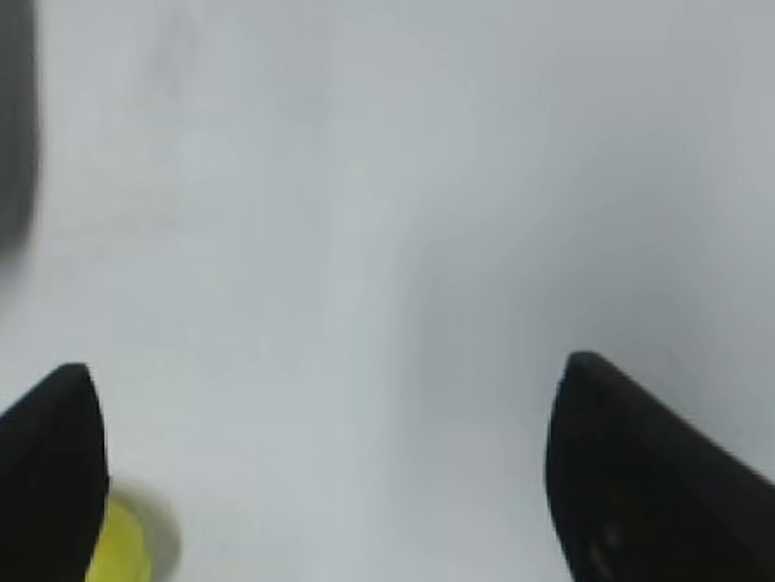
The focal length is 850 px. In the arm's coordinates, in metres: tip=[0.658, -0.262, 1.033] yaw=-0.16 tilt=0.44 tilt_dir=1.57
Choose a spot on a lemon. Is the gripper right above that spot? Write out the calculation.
Lemon: at (120, 570)
Where the gripper would land: (360, 317)
Offset right in the picture ~ -0.095 m
Offset up in the picture ~ -0.099 m
Picture right, in the arm's axes = (cos(yaw), sin(yaw)) = (cos(-0.16), sin(-0.16)) = (0.987, -0.159)
Picture up, in the arm's axes = (-sin(yaw), cos(yaw)) = (0.159, 0.987)
Move = offset right * picture right + offset up * picture up = -0.095 * (0.987, -0.159) + (-0.099) * (0.159, 0.987) = (-0.110, -0.083) m
Goal = tip + move = (0.658, -0.262) + (-0.110, -0.083) = (0.548, -0.345) m
Distance to move = sqrt((-0.110)**2 + (-0.083)**2) = 0.138 m
Lined up (within 0.02 m)? 0.138 >= 0.02, so no
